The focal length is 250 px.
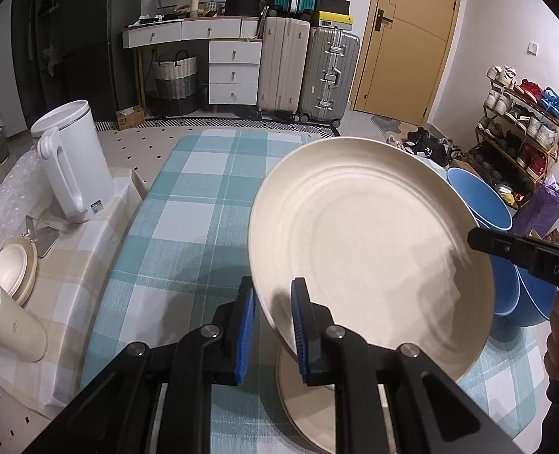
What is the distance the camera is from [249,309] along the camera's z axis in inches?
3.75

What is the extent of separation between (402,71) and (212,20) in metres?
2.197

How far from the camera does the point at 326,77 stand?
1805 millimetres

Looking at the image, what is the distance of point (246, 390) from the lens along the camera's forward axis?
0.234 meters

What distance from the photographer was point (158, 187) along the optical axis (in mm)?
452

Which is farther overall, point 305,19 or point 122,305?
point 305,19

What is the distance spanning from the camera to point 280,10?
140.9 cm

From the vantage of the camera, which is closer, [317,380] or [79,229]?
[317,380]

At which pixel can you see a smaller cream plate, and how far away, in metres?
[308,400], 0.219 metres

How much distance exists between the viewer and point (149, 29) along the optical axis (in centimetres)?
130.5

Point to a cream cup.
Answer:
(17,329)

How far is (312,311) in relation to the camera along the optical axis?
0.093 m

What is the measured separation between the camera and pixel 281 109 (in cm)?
204.1

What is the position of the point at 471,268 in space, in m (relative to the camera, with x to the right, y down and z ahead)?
(0.180, 0.040, 0.174)

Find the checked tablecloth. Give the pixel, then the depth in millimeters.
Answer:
(200, 193), 452 millimeters

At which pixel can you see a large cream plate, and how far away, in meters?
[371,246], 0.186 meters

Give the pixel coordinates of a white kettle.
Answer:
[72, 162]

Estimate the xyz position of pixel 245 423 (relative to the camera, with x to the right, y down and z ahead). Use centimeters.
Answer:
(-3.5, 22.0, 20.5)

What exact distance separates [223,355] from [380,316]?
0.125 metres

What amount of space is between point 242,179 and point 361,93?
270.8 centimetres

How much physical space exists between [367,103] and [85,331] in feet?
10.465

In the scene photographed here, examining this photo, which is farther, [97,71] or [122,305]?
[97,71]
